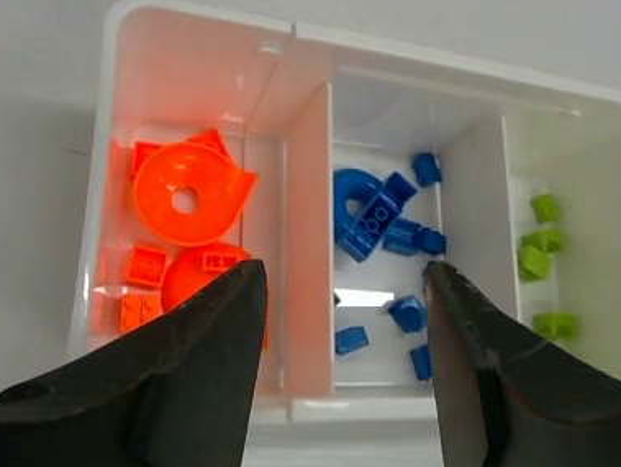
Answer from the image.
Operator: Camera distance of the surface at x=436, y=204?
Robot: 34.2 cm.
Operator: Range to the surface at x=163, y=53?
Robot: 25.1 cm.
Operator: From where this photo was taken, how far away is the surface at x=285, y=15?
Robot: 34.9 cm.
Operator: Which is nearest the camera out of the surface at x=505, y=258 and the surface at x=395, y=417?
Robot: The surface at x=395, y=417.
